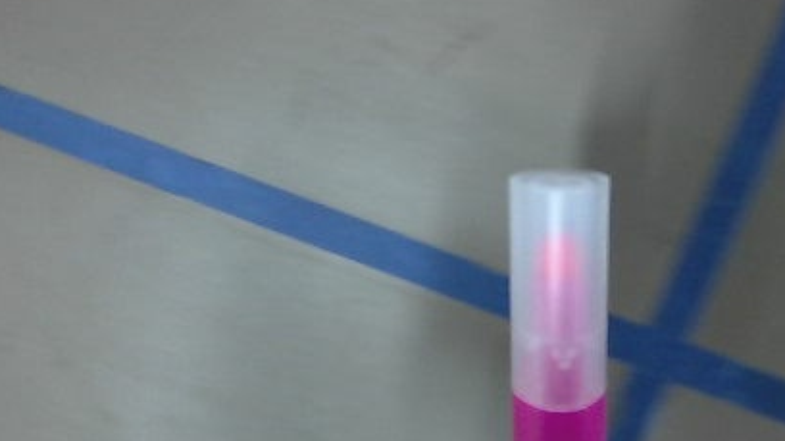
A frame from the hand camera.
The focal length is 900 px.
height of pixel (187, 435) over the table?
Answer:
0 cm
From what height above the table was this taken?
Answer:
20 cm
